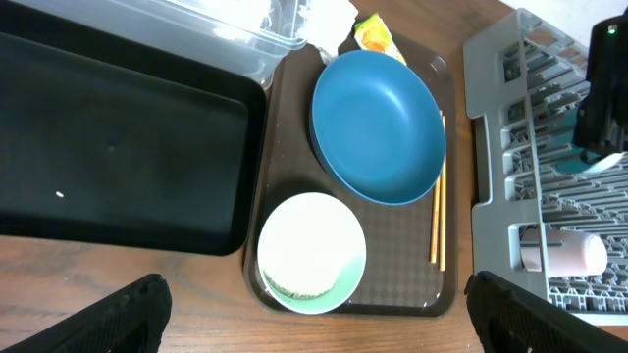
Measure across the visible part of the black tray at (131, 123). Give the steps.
Actual size ≈ 18.9 cm
Edges: (114, 243), (134, 43)
Size in the image = √((134 − 114)² + (243 − 43)²) = 201 px
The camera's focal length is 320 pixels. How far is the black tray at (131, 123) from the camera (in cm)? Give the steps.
Distance from the camera = focal length × actual size ÷ size in the image = 320 × 18.9 ÷ 201 = 30.1 cm
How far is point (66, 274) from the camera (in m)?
0.27
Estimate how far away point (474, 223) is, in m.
0.50
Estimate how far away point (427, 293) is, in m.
0.43
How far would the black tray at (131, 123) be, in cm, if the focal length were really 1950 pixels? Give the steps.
Distance from the camera = focal length × actual size ÷ size in the image = 1950 × 18.9 ÷ 201 = 183.4 cm
